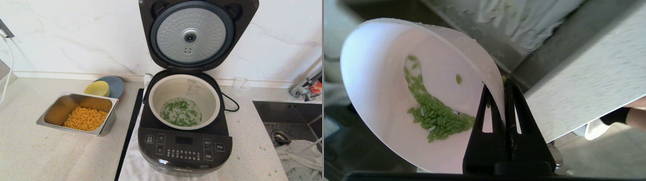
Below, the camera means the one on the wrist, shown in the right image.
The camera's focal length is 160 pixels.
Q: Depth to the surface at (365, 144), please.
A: 43.3 centimetres.
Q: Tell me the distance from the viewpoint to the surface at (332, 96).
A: 45.8 centimetres.
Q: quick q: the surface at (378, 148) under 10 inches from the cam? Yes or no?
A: No.
